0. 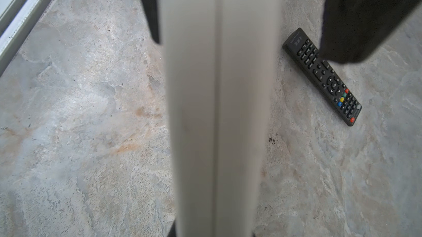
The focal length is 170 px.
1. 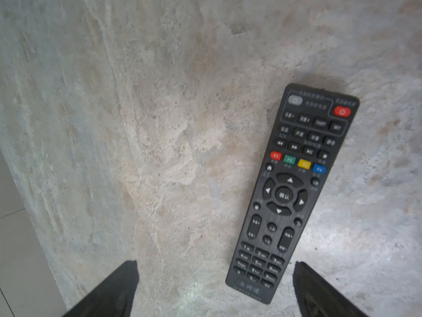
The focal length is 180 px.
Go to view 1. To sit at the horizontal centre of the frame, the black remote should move left.
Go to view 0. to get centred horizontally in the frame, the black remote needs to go left.
